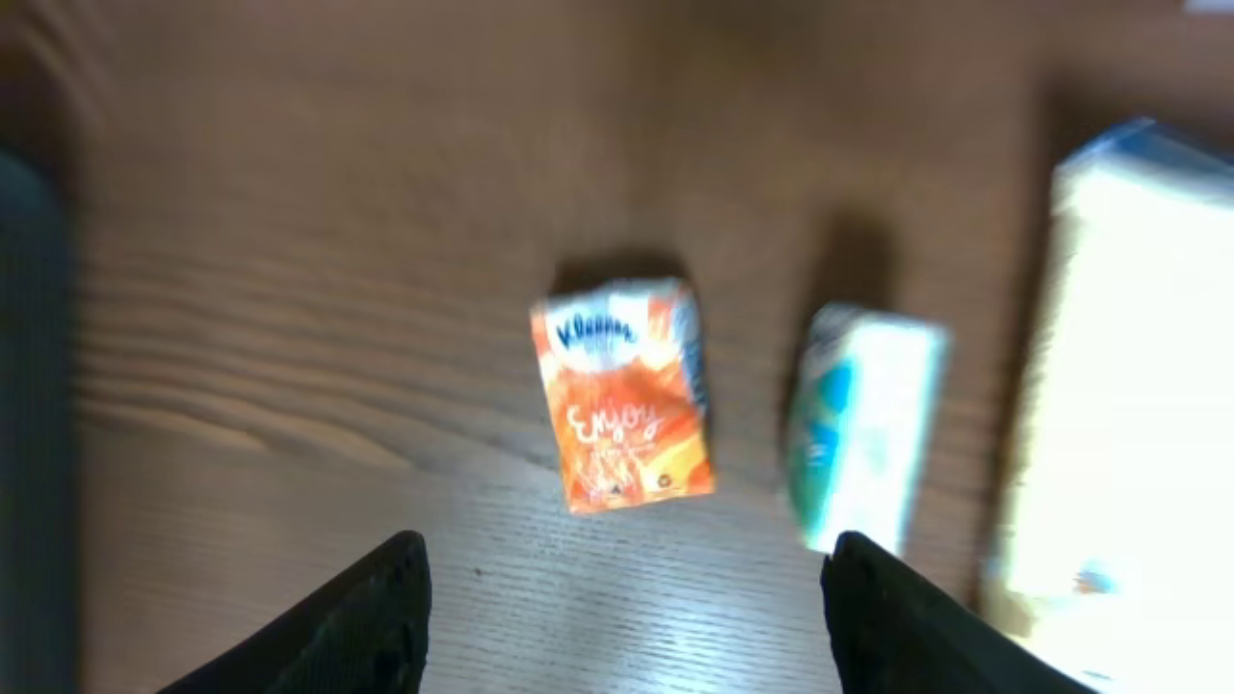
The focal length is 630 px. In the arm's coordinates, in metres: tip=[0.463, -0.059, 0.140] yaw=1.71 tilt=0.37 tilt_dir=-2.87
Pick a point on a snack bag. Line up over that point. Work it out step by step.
Snack bag: pixel (614, 334)
Where the gripper would land: (635, 420)
Error right in the image ≈ -0.007 m
Error up in the image ≈ 0.028 m
Image right, in the arm's axes = (cos(yaw), sin(yaw)) = (cos(1.71), sin(1.71)) = (-0.139, 0.990)
Image up, in the arm's axes = (-sin(yaw), cos(yaw)) = (-0.990, -0.139)
Move = error right × image right + error up × image up = -0.007 × (-0.139, 0.990) + 0.028 × (-0.990, -0.139) = (-0.027, -0.011) m
New position = tip + move = (0.463, -0.059) + (-0.027, -0.011) = (0.436, -0.070) m
Distance to move = √((-0.027)² + (-0.011)²) = 0.029 m
Lined up to begin with (within 0.02 m)? 0.029 ≥ 0.02, so no
